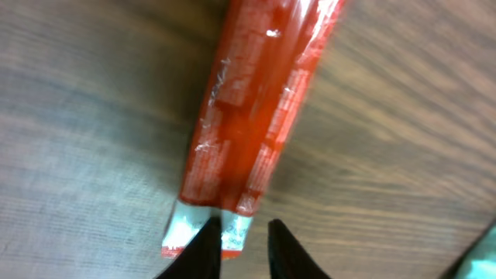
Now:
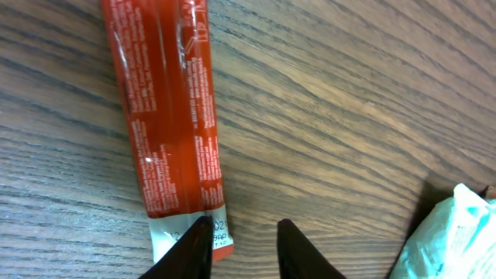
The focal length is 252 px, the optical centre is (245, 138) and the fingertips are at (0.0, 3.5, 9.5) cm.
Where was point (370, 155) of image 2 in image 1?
[489, 99]
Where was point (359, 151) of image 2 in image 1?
[478, 92]
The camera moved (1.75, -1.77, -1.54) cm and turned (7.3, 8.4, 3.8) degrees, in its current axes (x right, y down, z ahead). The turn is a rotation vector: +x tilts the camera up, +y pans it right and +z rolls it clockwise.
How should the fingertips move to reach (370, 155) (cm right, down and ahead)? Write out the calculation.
Same point in image 1: (489, 99)
Lens distortion: small
Corrected for the turn = (489, 99) rotated by (-7.3, -8.4, -3.8) degrees = (422, 121)
Shift in x = 422 - 370 = 52 px
Pixels from centre = 422 - 245 = 177 px
Depth = (focal length × move right - pixels from centre × move ahead) / shift = (252 × 1.75 - 177 × (-1.54)) / 52 = (441 - (-272.58)) / 52 = 713.58 / 52 = 13.7 cm
Right of the camera = (x - centre x) × depth / focal length = (370 - 245) × 13.7 / 252 = 6.8 cm
Down from the camera = (y - centre y) × depth / focal length = (155 - 138) × 13.7 / 252 = 0.9 cm
Offset = (right, down, depth) - fingertips = (6.8, 0.9, 13.7) - (0.0, 3.5, 9.5) = (6.8, -2.6, 4.2) cm
Between the fingers? no
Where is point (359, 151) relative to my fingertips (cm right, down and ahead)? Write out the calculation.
Same point in image 1: (478, 92)
Lens distortion: small
Corrected for the turn = (478, 92) rotated by (-7.3, -8.4, -3.8) degrees = (412, 116)
Shift in x = 412 - 359 = 53 px
Pixels from centre = 412 - 245 = 167 px
Depth = (focal length × move right - pixels from centre × move ahead) / shift = (252 × 1.75 - 167 × (-1.54)) / 53 = (441 - (-257.18)) / 53 = 698.18 / 53 = 13.2 cm
Right of the camera = (x - centre x) × depth / focal length = (359 - 245) × 13.2 / 252 = 6.0 cm
Down from the camera = (y - centre y) × depth / focal length = (151 - 138) × 13.2 / 252 = 0.7 cm
Offset = (right, down, depth) - fingertips = (6.0, 0.7, 13.2) - (0.0, 3.5, 9.5) = (6.0, -2.8, 3.7) cm
Between the fingers? no
